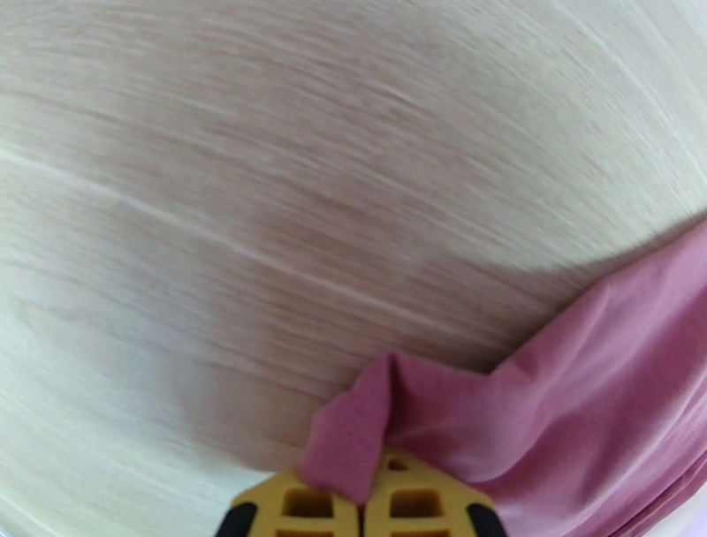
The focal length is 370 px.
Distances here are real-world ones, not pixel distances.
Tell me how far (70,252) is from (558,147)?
0.119m

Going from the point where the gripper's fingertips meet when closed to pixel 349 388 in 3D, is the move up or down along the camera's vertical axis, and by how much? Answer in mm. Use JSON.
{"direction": "up", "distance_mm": 22}

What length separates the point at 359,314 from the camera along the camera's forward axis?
8.0cm

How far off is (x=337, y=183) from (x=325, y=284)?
0.021 m

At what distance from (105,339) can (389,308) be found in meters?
0.069

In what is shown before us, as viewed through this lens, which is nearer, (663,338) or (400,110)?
(400,110)

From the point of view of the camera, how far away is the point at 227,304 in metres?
0.075

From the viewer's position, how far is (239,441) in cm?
8.7

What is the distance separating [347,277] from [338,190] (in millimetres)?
18

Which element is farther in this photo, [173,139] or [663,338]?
[663,338]

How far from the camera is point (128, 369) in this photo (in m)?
0.077

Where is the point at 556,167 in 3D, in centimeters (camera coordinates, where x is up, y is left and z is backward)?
(2.6, -4.7, -7.6)

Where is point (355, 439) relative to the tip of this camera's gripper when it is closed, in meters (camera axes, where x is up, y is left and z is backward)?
(0.014, 0.003, 0.016)

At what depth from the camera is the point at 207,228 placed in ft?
0.231

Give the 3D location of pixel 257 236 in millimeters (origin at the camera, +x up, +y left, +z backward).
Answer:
(8, 20, -72)

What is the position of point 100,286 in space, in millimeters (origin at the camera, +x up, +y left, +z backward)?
(-2, 60, -70)

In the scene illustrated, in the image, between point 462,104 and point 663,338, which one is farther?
point 663,338

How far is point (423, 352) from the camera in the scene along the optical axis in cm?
8.5

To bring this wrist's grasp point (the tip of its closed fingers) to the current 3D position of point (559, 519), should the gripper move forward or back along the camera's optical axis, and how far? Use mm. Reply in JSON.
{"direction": "forward", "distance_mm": 19}

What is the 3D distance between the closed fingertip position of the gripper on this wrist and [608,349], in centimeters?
7.8

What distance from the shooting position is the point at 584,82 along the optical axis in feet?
0.230

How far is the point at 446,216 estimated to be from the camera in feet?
0.250

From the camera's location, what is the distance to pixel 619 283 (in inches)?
3.37

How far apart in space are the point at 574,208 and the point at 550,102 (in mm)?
27

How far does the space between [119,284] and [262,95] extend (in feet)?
0.168
